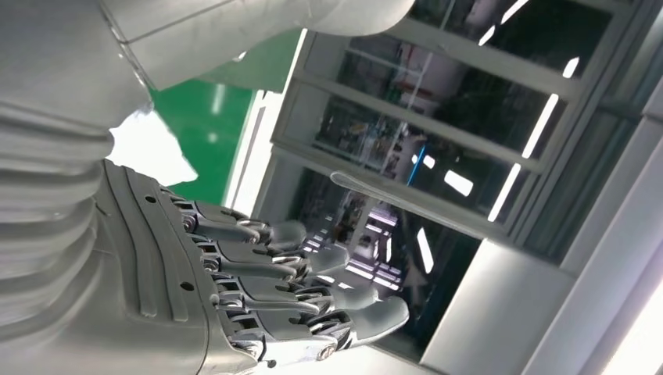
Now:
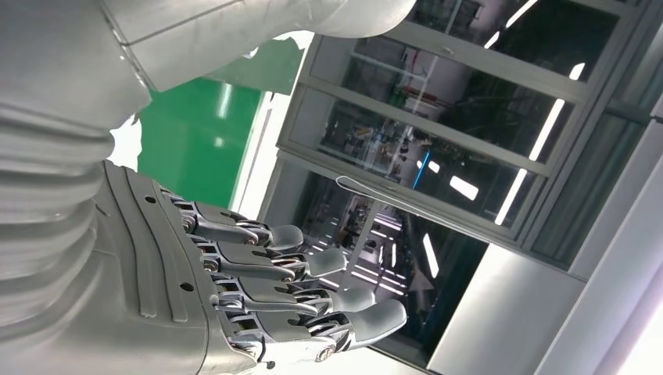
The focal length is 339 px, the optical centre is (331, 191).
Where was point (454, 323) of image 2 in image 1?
[448, 318]
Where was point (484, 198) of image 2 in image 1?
[478, 194]
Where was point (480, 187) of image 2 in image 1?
[474, 182]
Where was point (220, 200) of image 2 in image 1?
[213, 196]
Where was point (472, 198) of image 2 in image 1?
[466, 193]
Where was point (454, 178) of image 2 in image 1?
[449, 174]
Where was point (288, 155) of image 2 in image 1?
[283, 150]
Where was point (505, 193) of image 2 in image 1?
[499, 189]
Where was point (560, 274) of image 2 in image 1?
[551, 270]
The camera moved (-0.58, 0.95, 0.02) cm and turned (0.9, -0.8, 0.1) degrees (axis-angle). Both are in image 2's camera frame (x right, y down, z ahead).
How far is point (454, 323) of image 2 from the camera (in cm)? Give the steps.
Match in image 1: (448, 318)
Lens distortion: small
With the camera's turn undone = (448, 318) rotated by (-0.9, 0.8, -0.1) degrees = (454, 325)
Disparity in y = 325 - 323 = 2 px, too small to triangulate
Depth: about 280.2 cm
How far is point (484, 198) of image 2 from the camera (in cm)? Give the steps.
Match in image 1: (478, 194)
Lens distortion: small
With the camera's turn undone = (478, 194) rotated by (-0.9, 0.8, -0.1) degrees = (484, 199)
Disparity in y = 199 - 198 = 1 px, too small to triangulate
Depth: about 277.6 cm
